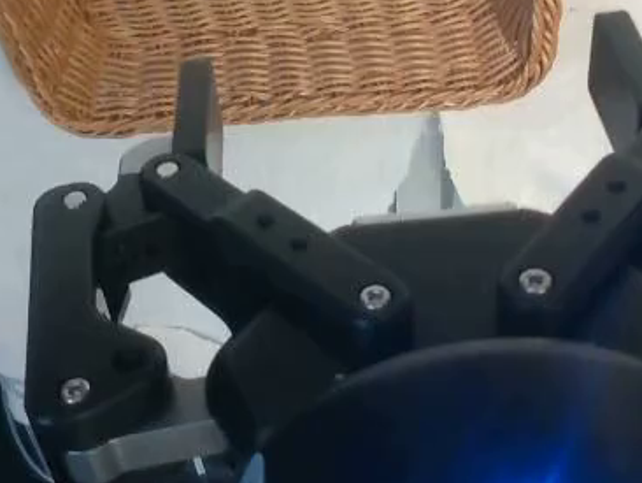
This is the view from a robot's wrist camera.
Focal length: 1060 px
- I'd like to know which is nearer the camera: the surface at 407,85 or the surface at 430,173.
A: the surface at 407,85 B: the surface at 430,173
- A
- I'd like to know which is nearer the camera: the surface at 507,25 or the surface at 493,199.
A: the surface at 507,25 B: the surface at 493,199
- A
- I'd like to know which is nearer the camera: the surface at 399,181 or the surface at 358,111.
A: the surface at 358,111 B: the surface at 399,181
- A
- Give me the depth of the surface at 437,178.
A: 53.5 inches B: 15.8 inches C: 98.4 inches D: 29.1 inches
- D
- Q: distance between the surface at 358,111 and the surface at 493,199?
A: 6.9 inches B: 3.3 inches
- A
